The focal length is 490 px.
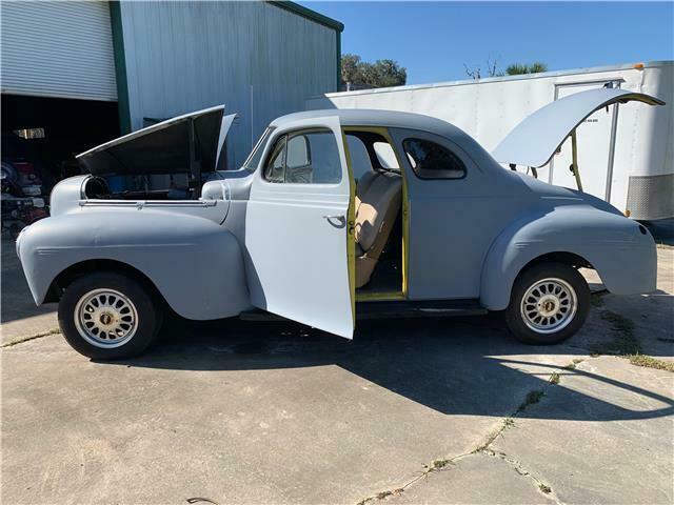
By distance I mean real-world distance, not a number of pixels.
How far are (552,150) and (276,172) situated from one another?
2454mm

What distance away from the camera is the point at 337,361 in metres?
4.18

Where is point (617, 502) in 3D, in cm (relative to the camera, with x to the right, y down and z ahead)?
(144, 128, 254)

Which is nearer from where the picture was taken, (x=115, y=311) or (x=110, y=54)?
(x=115, y=311)

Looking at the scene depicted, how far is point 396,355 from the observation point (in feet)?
14.1

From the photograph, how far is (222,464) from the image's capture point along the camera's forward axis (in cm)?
283

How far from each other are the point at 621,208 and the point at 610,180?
522 millimetres

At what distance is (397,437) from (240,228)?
84.3 inches

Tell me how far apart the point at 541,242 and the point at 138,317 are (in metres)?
3.48

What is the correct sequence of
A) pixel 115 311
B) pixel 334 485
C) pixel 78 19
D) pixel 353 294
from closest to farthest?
1. pixel 334 485
2. pixel 353 294
3. pixel 115 311
4. pixel 78 19

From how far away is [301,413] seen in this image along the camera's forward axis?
11.1 feet

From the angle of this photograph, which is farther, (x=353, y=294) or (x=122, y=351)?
(x=122, y=351)

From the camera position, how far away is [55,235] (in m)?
3.96

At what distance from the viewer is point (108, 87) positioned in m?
11.3

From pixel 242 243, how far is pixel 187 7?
10.8m

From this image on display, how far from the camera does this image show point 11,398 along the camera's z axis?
359 cm

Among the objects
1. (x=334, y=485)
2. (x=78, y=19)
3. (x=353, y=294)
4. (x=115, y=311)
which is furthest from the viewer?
(x=78, y=19)

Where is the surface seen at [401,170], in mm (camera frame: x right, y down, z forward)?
(551, -694, 4207)

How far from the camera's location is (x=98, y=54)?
36.0 ft

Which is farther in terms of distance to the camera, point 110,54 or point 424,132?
point 110,54

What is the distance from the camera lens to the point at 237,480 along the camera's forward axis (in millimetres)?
2701

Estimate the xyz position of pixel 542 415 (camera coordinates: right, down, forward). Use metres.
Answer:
(1.40, 1.11, 3.37)

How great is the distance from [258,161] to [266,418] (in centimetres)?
224
